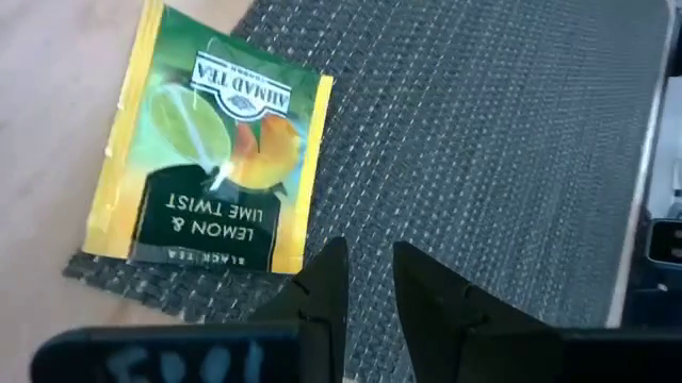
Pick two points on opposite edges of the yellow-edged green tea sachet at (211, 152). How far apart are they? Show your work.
Actual size ~ 7.5 cm
Endpoints: (191, 263), (232, 39)
Apparent size = sqrt((232 - 191)**2 + (263 - 39)**2) = 228 px
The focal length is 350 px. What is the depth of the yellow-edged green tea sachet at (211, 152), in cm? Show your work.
Depth = focal length * actual size / apparent size = 350 * 7.5 / 228 = 11.5 cm
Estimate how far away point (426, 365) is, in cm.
7.7
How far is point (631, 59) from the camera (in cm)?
32.4
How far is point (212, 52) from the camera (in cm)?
11.3
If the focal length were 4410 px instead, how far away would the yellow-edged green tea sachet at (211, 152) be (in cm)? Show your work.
Depth = focal length * actual size / apparent size = 4410 * 7.5 / 228 = 145.1 cm
